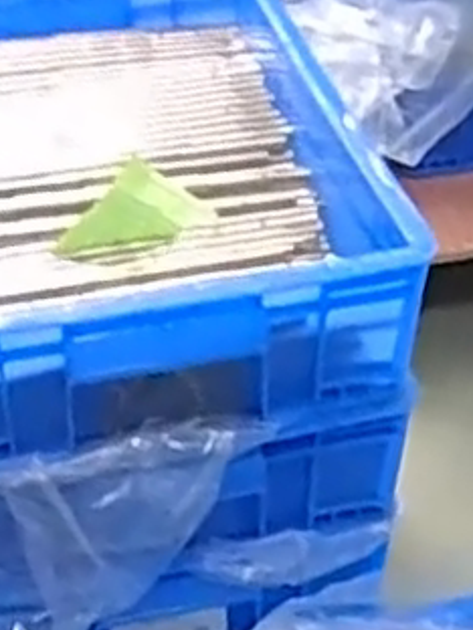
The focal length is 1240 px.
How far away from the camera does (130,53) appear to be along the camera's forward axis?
0.944 meters

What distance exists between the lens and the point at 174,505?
27.50 inches

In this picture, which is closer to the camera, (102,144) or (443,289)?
(102,144)

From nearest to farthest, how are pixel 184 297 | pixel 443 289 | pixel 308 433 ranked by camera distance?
pixel 184 297
pixel 308 433
pixel 443 289

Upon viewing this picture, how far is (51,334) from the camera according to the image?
647mm

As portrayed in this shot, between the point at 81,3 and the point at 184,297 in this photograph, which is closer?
the point at 184,297

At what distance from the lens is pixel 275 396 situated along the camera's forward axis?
2.321 feet

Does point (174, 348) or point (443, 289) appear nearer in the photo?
point (174, 348)

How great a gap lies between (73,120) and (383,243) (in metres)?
0.260

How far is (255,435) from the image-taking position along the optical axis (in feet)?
2.327

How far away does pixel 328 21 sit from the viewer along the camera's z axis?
115.0cm

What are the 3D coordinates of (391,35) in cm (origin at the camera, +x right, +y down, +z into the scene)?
(13.5, -24.4, 113.1)

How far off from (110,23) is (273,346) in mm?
381

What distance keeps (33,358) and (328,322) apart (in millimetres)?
163

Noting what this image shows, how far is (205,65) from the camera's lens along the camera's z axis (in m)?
0.913

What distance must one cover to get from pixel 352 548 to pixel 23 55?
437 mm

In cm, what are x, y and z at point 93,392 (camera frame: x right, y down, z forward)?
(-7.8, 4.3, 67.3)

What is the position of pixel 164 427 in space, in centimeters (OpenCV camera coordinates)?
(-4.2, 6.5, 71.7)

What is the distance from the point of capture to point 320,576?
2.506 ft

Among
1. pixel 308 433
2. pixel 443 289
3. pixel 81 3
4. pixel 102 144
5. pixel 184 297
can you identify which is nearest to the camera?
pixel 184 297

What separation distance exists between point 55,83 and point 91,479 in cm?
32.1

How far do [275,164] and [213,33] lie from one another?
17.1 centimetres

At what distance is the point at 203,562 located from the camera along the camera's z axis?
2.515 ft
